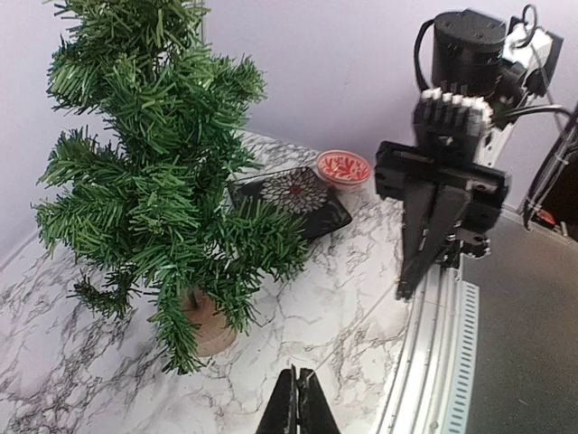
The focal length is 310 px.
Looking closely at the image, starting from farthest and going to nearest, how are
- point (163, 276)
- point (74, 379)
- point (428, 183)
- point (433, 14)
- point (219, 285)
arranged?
point (433, 14), point (74, 379), point (219, 285), point (428, 183), point (163, 276)

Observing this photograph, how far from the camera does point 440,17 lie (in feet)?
0.578

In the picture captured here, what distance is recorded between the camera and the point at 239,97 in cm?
22.0

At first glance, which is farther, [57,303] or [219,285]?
[57,303]

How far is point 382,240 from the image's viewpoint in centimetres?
56.0

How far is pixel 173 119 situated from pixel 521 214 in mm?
849

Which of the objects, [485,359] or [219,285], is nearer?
[219,285]

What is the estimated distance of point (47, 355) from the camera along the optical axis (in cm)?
32.4

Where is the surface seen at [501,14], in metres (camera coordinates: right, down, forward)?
(0.440, -0.441, 0.438)

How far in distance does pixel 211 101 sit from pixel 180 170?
5.2cm

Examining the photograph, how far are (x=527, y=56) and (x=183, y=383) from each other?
604 mm

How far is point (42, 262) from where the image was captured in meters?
0.437

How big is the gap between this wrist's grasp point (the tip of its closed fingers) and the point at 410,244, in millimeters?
124

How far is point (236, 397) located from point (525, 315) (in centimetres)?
53.0

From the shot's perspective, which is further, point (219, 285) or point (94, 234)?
point (219, 285)

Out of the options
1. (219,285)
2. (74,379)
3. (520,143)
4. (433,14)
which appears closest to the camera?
(219,285)

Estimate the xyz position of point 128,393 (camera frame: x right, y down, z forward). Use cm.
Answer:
(-21.8, 22.4, 31.7)

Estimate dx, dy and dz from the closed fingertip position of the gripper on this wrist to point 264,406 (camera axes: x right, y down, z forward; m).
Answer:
(-0.039, 0.176, 0.241)

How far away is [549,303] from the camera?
47.0 centimetres

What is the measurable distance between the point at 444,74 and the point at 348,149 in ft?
2.071

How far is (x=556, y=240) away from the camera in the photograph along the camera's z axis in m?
0.618

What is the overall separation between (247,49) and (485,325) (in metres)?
0.857

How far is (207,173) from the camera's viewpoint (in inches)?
9.20

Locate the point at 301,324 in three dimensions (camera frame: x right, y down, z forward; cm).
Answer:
(0.9, 14.6, 42.5)

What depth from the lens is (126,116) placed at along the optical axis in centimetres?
14.8

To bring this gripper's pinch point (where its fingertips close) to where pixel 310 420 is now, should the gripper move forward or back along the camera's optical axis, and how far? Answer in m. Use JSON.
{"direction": "back", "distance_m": 0.029}

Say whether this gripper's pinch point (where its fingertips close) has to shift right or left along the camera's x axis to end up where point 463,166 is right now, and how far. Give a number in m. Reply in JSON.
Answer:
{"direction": "right", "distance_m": 0.115}
